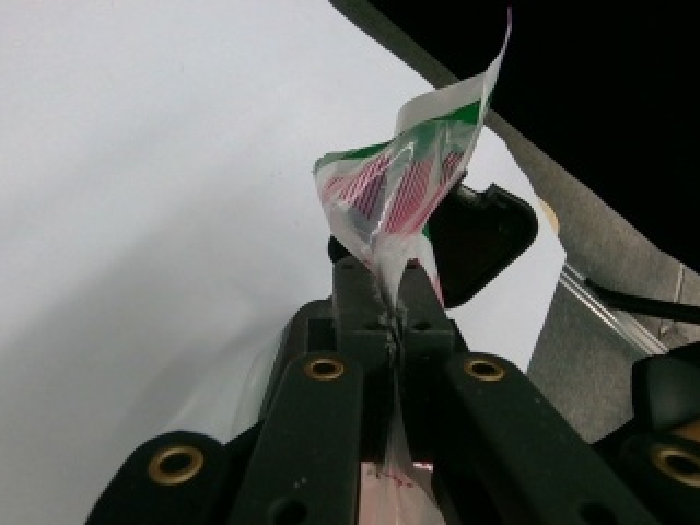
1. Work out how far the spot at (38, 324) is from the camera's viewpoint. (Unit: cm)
About 24.4 centimeters.
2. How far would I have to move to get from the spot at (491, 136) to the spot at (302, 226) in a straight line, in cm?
About 22.8 centimeters.
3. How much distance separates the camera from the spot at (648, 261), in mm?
About 1543 millimeters.
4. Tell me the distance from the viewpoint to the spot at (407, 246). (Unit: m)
About 0.115 meters.
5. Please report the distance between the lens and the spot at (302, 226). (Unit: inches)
About 13.3 inches.
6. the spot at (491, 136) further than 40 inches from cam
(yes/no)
No.
